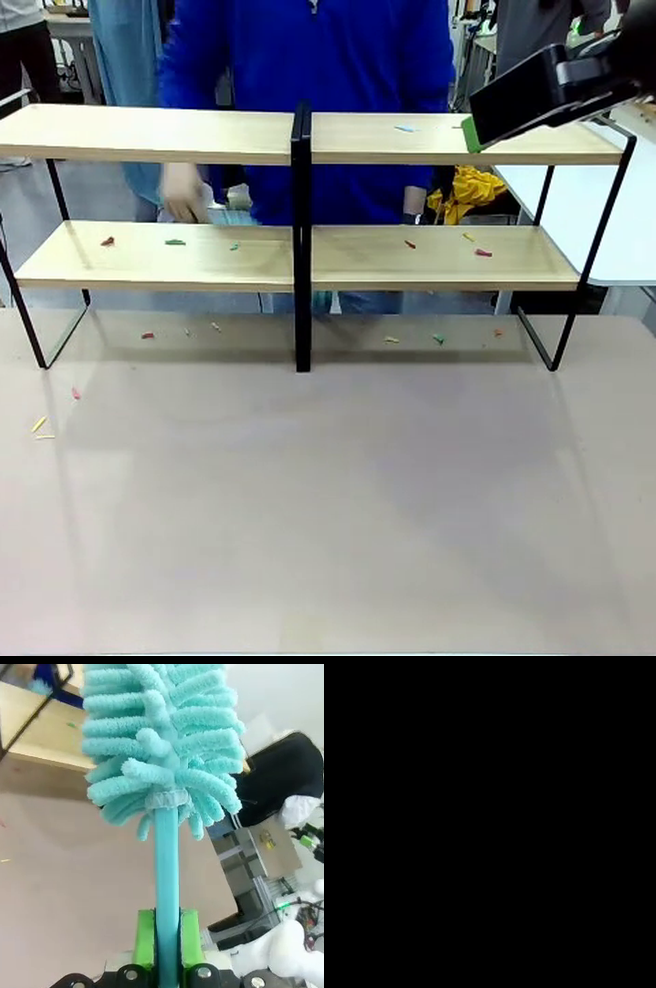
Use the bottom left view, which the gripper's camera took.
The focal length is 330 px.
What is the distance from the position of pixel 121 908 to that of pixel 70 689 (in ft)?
1.80

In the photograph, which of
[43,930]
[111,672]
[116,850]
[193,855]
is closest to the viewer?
[111,672]

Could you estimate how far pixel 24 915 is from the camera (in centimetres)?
60.5

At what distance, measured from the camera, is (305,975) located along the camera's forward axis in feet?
3.14

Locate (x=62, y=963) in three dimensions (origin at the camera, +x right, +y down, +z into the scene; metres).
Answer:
(-0.205, 0.279, 0.617)

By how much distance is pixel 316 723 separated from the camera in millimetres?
3461

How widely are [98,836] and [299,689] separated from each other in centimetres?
279.1

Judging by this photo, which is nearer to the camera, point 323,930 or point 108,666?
point 108,666

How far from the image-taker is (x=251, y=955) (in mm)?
1069

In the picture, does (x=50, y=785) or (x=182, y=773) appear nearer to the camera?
(x=182, y=773)

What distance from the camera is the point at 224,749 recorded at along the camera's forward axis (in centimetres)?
12.9

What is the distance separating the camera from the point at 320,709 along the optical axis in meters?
3.19

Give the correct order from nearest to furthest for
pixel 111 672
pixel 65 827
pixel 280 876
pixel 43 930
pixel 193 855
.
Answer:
pixel 111 672
pixel 43 930
pixel 65 827
pixel 193 855
pixel 280 876

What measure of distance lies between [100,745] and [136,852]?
0.87 meters

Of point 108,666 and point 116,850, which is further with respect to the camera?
point 116,850

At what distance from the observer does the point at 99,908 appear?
0.77 meters

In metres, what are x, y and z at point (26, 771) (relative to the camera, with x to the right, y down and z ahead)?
(-0.340, -0.139, 0.784)

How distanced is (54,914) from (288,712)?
327.3 cm

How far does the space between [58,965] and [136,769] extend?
61.1cm

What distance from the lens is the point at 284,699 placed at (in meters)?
2.97

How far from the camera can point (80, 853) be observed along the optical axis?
2.652 ft

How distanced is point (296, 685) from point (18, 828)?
291.8cm

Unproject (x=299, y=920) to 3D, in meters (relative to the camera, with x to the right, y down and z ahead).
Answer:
(1.049, 0.710, 2.299)
